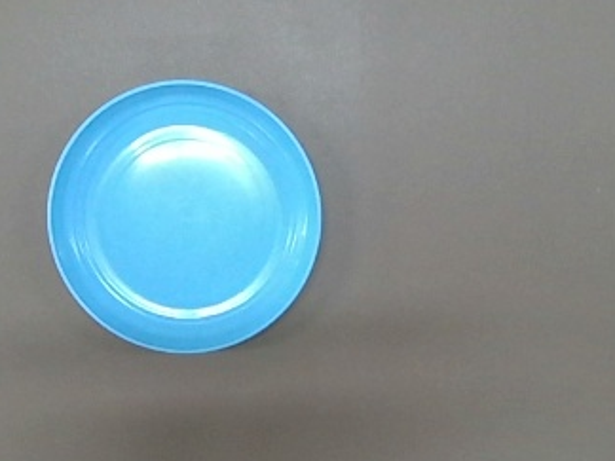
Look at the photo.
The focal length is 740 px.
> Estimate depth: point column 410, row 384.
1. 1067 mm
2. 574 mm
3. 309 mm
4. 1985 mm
2
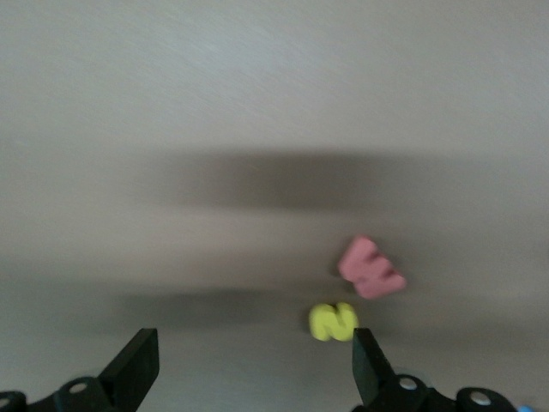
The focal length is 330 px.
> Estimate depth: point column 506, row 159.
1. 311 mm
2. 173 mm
2
